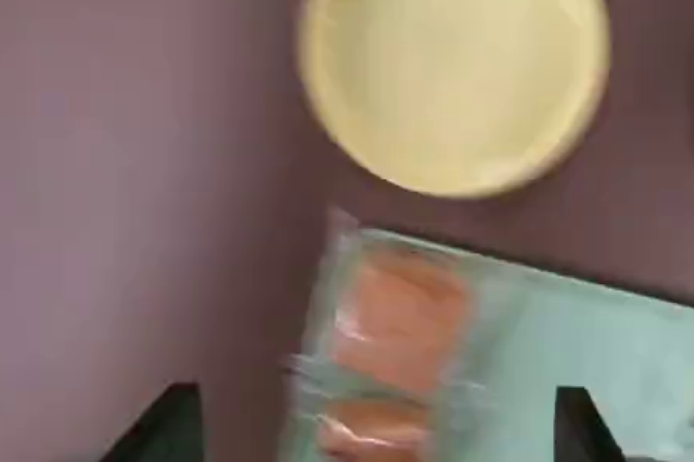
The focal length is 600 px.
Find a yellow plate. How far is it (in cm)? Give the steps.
Location: (450, 37)
Edge pixels: (297, 42), (609, 42)
Size in pixels = 609 - 297 = 312 px
Actual size ≈ 19.8 cm
Distance = focal length · actual size / size in pixels = 600 · 19.8 / 312 = 38.1 cm
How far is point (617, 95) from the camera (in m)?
0.387
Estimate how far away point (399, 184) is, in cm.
39.3
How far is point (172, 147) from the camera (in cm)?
41.2
